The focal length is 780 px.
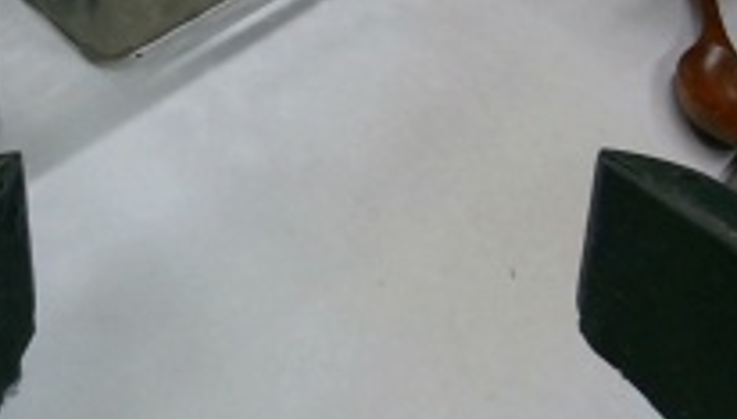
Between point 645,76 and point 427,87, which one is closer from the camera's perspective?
point 427,87

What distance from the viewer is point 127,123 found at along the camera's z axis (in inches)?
9.96

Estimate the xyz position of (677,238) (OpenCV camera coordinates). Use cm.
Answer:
(3.2, 0.3, 8.9)

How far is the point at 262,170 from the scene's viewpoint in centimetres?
26.2

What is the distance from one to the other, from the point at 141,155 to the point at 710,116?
0.748 feet

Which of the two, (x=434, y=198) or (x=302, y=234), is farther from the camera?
(x=434, y=198)

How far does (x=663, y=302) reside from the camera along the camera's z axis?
9.2 cm

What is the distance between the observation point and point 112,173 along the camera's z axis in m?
0.24

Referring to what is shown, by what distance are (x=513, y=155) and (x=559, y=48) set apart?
0.07 metres

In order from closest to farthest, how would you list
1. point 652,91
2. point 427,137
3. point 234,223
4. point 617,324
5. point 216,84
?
point 617,324
point 234,223
point 216,84
point 427,137
point 652,91

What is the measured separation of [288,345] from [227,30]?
0.421ft

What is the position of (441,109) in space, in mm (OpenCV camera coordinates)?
(27, -39, 308)

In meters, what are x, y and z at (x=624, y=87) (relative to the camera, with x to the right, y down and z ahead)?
(0.108, -0.053, 0.351)

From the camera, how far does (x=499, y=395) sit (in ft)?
0.81

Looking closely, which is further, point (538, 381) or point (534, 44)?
point (534, 44)

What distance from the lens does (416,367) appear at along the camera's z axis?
0.24 m

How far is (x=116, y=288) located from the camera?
0.22 m

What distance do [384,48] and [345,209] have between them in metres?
0.08

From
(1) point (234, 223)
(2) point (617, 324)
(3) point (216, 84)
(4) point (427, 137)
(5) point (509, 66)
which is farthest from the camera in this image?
(5) point (509, 66)

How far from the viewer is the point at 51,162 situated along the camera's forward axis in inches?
9.27

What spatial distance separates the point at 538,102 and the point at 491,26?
0.04 metres

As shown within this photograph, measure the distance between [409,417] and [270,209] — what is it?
7.7cm

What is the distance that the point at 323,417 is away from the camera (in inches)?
8.84
